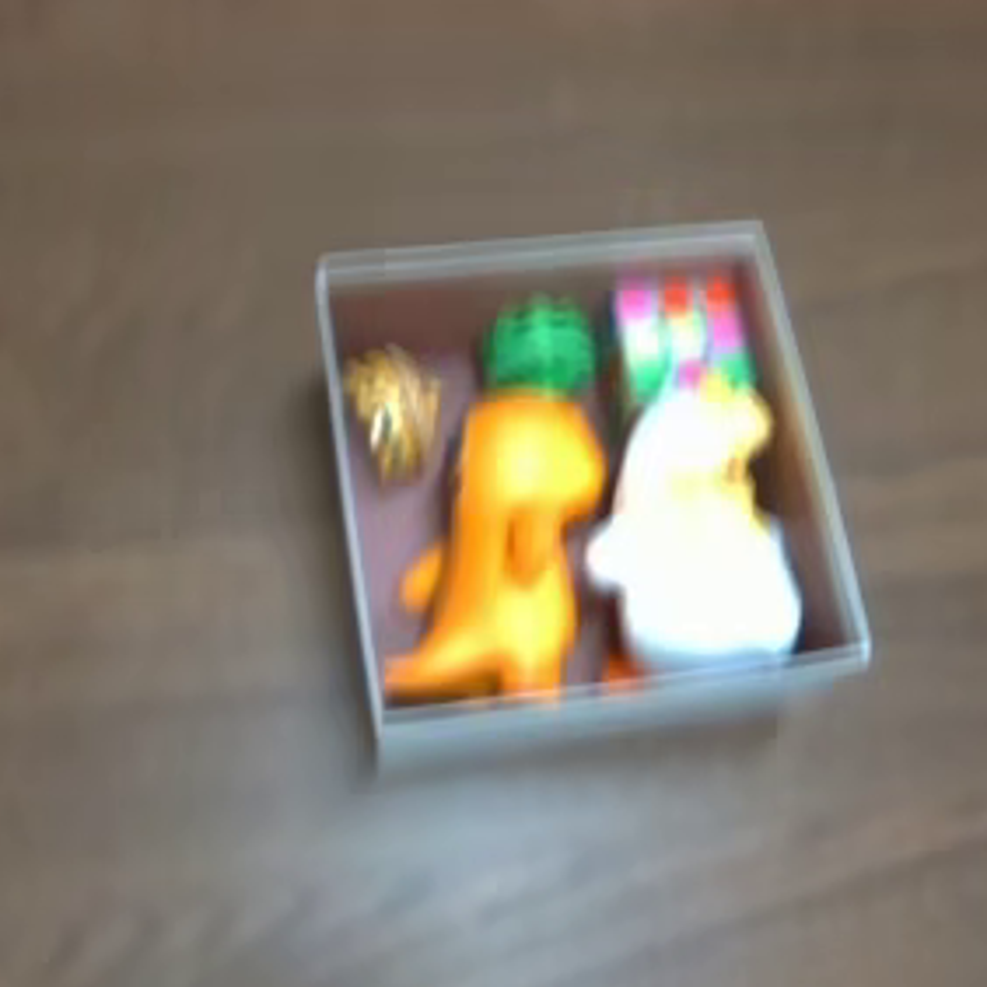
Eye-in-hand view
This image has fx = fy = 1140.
is a 20 cm opening between the fingers too small for the white plush toy at (687, 551)?

no

In this image, would the container at (414, 299) be right or left of the white plush toy at (687, 551)?

left

Relative to the photo, should the container at (414, 299) be pushed down or up so it arrives at the white plush toy at (687, 551)?

down

